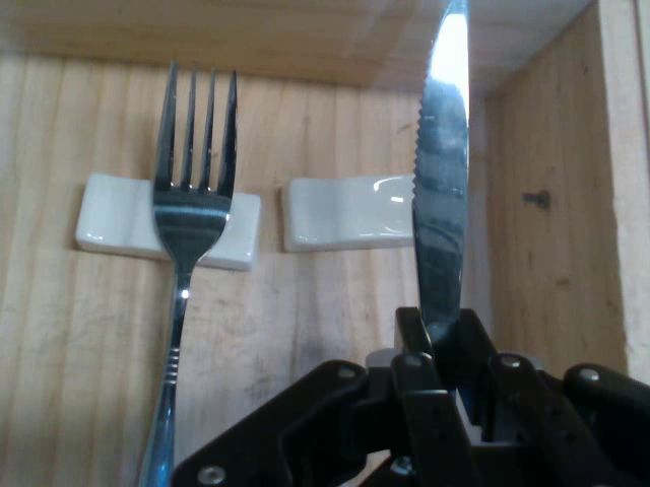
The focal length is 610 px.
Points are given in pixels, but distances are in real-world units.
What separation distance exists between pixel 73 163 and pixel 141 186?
0.04 meters

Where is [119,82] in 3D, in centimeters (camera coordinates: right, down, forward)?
(-9.6, -7.5, 28.9)

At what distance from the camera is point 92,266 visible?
0.27 m

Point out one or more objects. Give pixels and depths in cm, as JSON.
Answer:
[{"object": "fork", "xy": [194, 223], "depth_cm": 25.9}, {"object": "knife", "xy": [443, 202], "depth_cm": 16.7}]

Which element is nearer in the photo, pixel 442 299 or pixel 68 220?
pixel 442 299

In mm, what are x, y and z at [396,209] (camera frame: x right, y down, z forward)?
(32, -15, 279)

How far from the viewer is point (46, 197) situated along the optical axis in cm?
27.2

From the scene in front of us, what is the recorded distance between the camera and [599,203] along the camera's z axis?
0.22m

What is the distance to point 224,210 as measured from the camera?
0.26 metres

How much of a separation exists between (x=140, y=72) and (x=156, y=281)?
101 millimetres

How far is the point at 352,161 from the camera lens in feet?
0.97

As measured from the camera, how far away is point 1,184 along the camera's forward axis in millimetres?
271

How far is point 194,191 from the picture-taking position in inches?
10.32

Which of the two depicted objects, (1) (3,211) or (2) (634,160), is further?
(1) (3,211)

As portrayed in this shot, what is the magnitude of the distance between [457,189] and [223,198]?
126mm

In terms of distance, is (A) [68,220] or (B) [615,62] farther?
(A) [68,220]

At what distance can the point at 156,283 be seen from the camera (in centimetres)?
26.9

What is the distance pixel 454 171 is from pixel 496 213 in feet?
0.47
